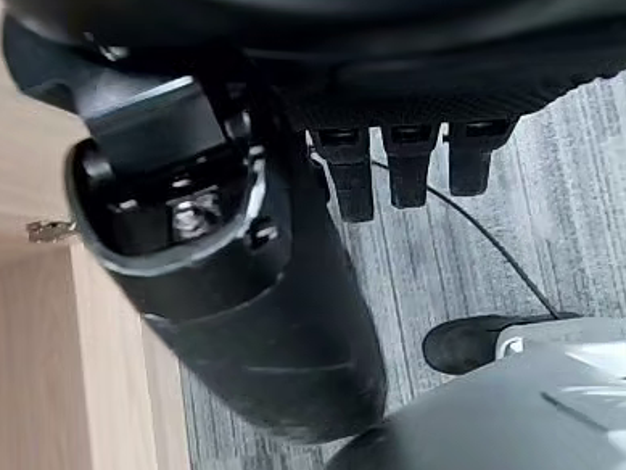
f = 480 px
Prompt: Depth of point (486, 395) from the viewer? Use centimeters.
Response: around 15.3 cm

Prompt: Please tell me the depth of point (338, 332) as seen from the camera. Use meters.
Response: around 0.072 m

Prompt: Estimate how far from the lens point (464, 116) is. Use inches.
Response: around 2.6 in

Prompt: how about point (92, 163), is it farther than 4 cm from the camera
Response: yep

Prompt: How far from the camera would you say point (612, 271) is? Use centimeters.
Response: around 50.3 cm

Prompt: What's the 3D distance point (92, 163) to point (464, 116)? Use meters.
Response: around 0.047 m

